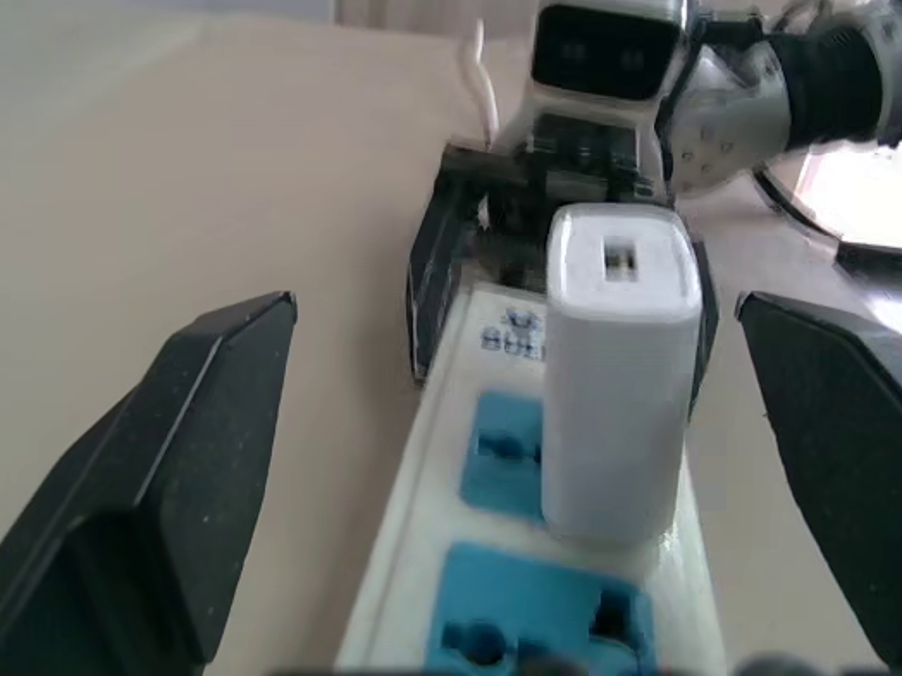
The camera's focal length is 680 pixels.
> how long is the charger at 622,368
0.059 m.
